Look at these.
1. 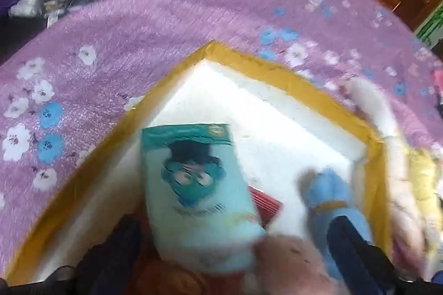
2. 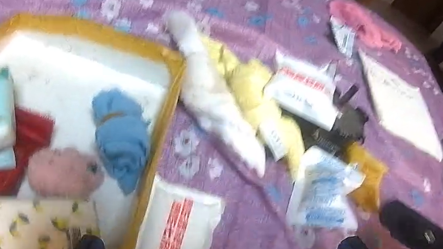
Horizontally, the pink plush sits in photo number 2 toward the left.
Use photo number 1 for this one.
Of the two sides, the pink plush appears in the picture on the right.
